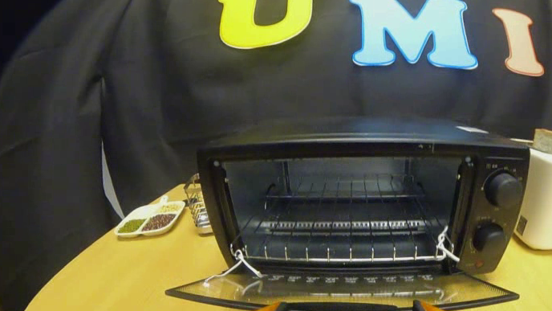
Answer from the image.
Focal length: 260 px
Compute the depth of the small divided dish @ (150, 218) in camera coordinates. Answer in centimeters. 49.1 centimeters
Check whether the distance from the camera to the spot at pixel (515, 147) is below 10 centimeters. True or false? false
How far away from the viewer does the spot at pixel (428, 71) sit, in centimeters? 58.3 centimeters
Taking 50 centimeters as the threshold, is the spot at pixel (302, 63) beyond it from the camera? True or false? true
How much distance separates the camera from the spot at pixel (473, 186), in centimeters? 17.5 centimeters
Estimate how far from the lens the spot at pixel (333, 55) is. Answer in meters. 0.639 meters
